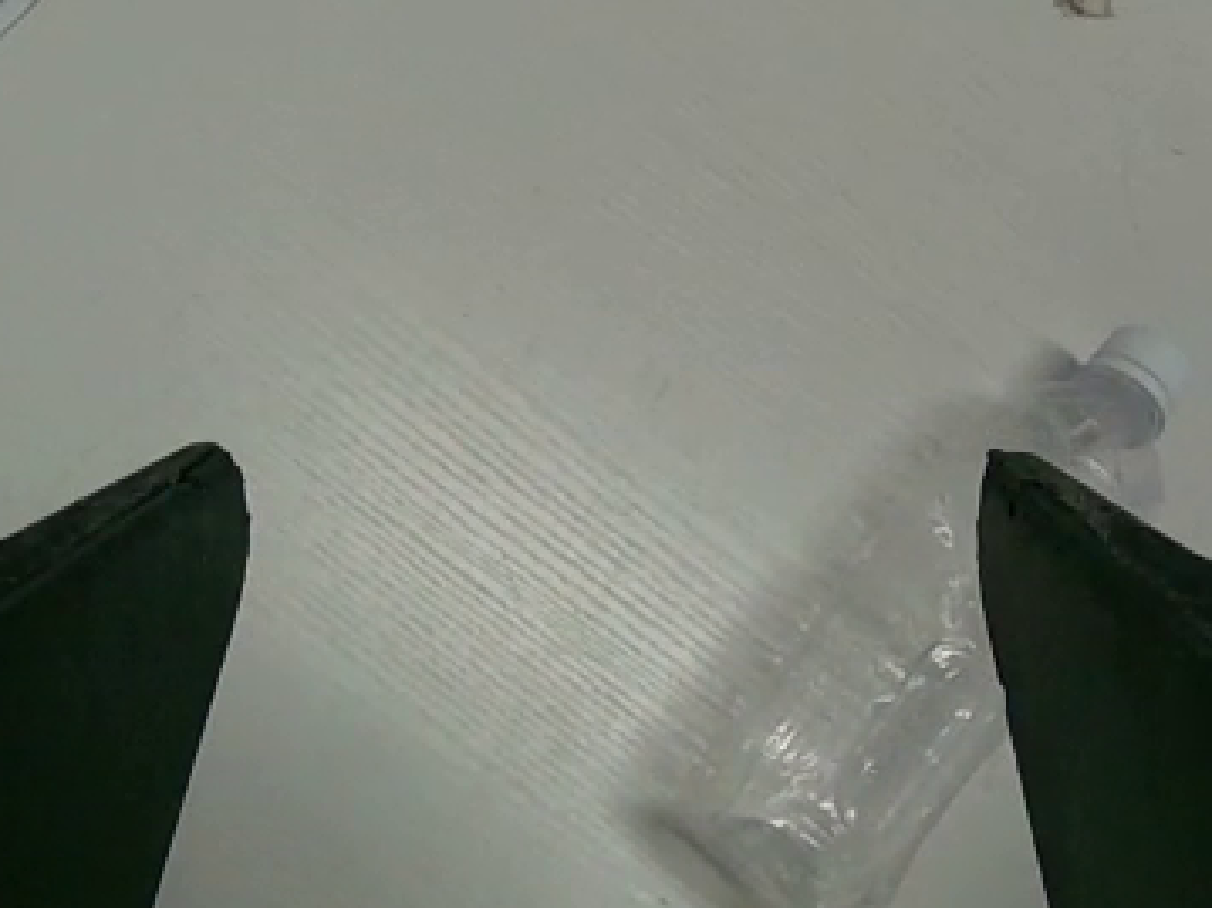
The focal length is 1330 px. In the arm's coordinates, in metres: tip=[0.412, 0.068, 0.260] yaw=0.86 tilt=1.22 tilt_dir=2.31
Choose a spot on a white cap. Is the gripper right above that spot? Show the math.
White cap: at (1146, 359)
Spot straight below the gripper: (369, 642)
Gap right in the picture ~ 0.229 m
Gap up in the picture ~ 0.089 m
Picture right, in the arm's axes = (cos(yaw), sin(yaw)) = (cos(0.86), sin(0.86)) = (0.652, 0.758)
Picture up, in the arm's axes = (-sin(yaw), cos(yaw)) = (-0.758, 0.652)
Move = gap right * picture right + gap up * picture up = 0.229 * (0.652, 0.758) + 0.089 * (-0.758, 0.652) = (0.082, 0.232) m
Goal = tip + move = (0.412, 0.068) + (0.082, 0.232) = (0.494, 0.300) m
Length of the move = sqrt(0.082**2 + 0.232**2) = 0.246 m
Lined up (within 0.02 m)? 0.246 >= 0.02, so no
